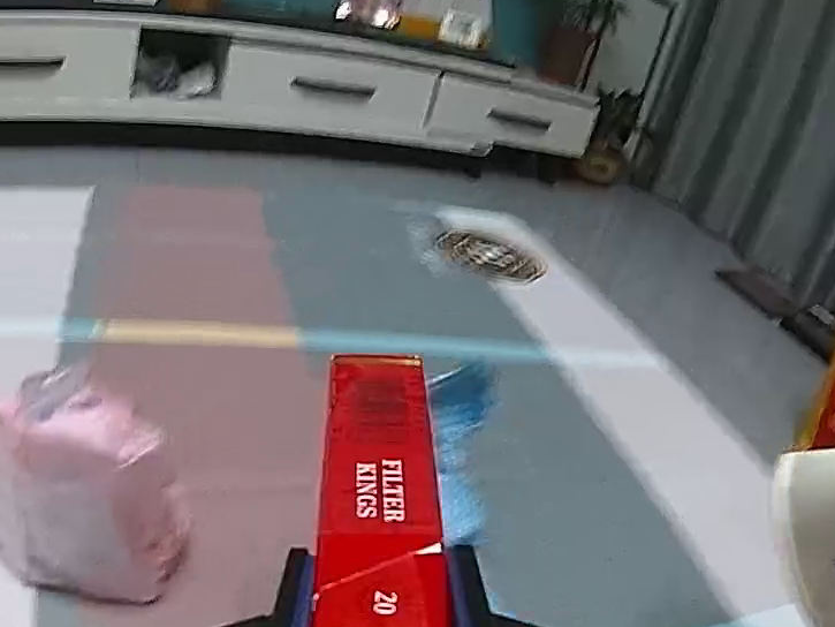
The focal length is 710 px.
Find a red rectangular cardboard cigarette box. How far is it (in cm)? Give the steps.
Location: (382, 590)
Endpoints: (316, 583), (447, 583)
Size in pixels = 447 - 316 = 131 px
Real size ~ 2.2 cm
Depth = focal length * real size / size in pixels = 710 * 2.2 / 131 = 11.9 cm
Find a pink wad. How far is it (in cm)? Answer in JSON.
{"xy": [75, 497], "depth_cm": 19.6}
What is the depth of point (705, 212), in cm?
247.9
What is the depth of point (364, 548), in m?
0.125
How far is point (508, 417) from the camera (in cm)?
35.9
